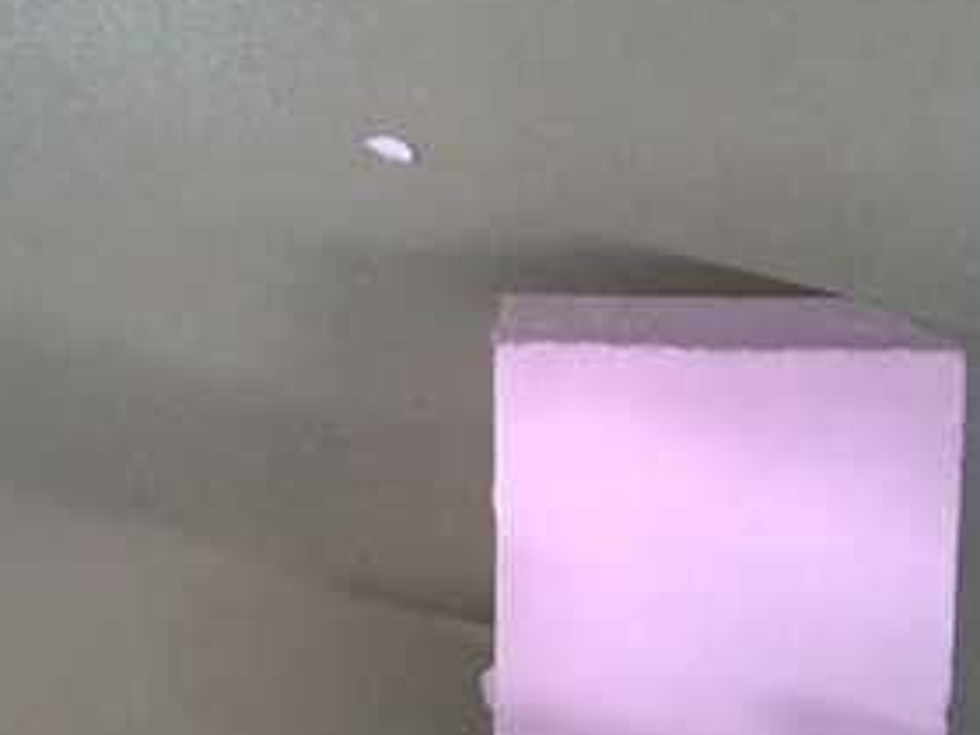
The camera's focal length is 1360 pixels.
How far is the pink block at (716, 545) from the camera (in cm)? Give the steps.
Actual span ≈ 5.8 cm
Endpoints: (499, 535), (953, 557)
Span in pixels = √((953 - 499)² + (557 - 535)²) = 455 px
Depth = focal length × actual span / span in pixels = 1360 × 5.8 / 455 = 17.3 cm
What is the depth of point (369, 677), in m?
0.25
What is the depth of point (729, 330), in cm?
19.0
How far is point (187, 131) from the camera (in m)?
0.24
